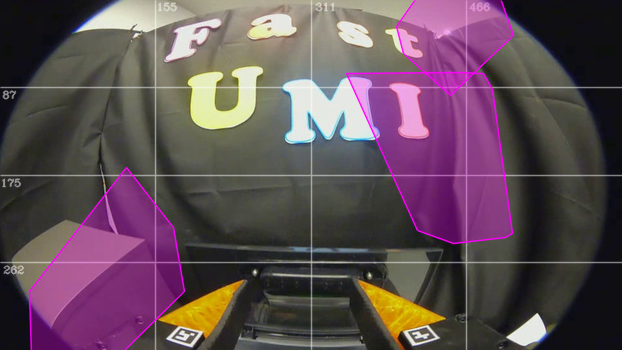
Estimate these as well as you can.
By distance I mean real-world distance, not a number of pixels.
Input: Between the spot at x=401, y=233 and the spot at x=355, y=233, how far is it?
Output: 9.1 inches
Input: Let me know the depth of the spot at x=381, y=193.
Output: 32.7 inches
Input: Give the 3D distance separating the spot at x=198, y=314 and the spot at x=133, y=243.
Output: 10.1 inches
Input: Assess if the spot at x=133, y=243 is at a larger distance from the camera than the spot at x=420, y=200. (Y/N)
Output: N
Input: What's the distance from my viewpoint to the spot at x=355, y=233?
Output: 32.8 inches
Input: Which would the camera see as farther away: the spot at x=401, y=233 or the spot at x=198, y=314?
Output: the spot at x=401, y=233
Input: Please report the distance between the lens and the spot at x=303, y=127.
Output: 31.4 inches
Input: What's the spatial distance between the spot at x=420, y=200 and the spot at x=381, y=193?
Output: 8.3 inches
